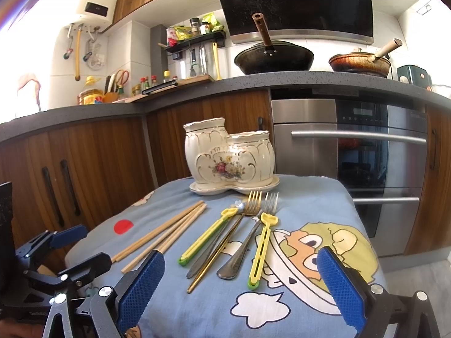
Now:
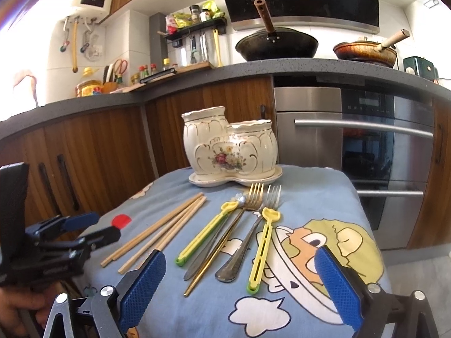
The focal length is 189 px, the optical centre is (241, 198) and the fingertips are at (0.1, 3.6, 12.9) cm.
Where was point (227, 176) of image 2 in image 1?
[227, 185]
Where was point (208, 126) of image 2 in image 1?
[209, 136]
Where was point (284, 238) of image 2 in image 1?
[281, 240]
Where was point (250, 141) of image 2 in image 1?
[249, 151]
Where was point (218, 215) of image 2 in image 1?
[218, 220]
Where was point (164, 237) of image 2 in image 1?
[166, 241]
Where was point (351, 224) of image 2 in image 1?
[346, 226]
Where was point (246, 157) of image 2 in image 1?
[245, 166]
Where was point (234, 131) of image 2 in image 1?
[233, 141]
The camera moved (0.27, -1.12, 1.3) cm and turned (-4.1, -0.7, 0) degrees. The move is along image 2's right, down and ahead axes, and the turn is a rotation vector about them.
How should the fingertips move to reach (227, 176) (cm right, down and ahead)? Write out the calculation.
Same point in image 1: (227, 185)
Lens distortion: small
Without the rotation = (227, 185) rotated by (4.1, 0.7, 0) degrees = (229, 171)
Shift in y = 171 - 176 = -5 px, too small to triangulate
Depth: about 36.0 cm
Right of the camera = (x - centre x) * depth / focal length = (227 - 241) * 36.0 / 189 = -2.7 cm
Down from the camera = (y - centre y) * depth / focal length = (176 - 198) * 36.0 / 189 = -4.2 cm
Offset = (right, down, depth) - fingertips = (-2.7, -4.2, 36.0) - (0.1, 3.6, 12.9) = (-2.8, -7.8, 23.1) cm
Is that point where the fingertips would close? no
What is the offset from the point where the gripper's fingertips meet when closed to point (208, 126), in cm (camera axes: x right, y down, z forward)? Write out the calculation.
Same point in image 1: (209, 136)
Lens distortion: small
Without the rotation = (209, 136) rotated by (4.1, 0.7, 0) degrees = (211, 121)
Shift in y = 121 - 126 = -5 px, too small to triangulate
Depth: about 30.8 cm
Right of the camera: about -5.7 cm
Down from the camera: about -12.5 cm
Offset = (right, down, depth) - fingertips = (-5.7, -12.5, 30.8) - (0.1, 3.6, 12.9) = (-5.8, -16.1, 17.9) cm
Is that point where the fingertips would close? no
